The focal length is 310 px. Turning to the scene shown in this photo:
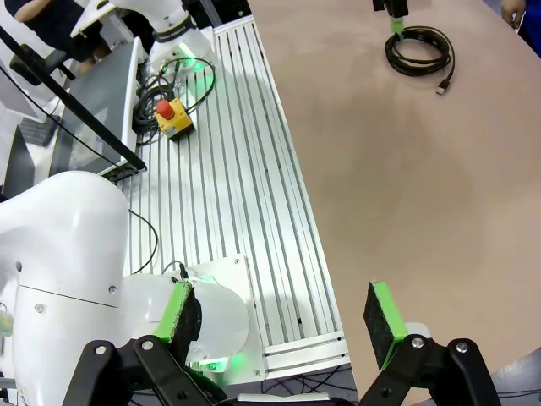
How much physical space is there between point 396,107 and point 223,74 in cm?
54.9

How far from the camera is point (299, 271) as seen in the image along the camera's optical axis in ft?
1.805

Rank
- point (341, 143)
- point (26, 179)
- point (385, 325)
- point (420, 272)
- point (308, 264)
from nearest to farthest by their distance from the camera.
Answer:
point (385, 325) < point (420, 272) < point (341, 143) < point (308, 264) < point (26, 179)

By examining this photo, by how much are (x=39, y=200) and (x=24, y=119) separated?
4.051 ft

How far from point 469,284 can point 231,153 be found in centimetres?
55.6

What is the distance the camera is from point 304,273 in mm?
546

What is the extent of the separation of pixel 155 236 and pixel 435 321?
589mm

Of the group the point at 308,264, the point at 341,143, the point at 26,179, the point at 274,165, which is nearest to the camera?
the point at 341,143

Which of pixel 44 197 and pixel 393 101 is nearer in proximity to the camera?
pixel 44 197

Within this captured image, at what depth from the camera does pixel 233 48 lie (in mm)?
866

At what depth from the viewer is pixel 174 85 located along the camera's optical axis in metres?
0.851

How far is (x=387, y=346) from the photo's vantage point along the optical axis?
99mm

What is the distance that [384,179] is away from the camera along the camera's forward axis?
41.9 centimetres

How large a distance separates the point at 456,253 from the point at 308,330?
11.13 inches

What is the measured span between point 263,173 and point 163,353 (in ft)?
1.897

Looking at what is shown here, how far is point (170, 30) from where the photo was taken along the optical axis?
74.9 cm

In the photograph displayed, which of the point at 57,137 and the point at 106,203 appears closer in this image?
the point at 106,203

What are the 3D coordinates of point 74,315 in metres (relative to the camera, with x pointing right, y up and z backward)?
(-0.176, -0.097, -0.218)

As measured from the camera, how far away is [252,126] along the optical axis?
0.712m

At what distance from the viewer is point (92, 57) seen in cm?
182.9

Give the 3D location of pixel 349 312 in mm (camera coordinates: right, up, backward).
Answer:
(97, -134, -365)

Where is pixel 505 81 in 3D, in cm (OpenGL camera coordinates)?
(43.9, 23.7, -41.8)

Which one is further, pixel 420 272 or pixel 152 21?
pixel 152 21
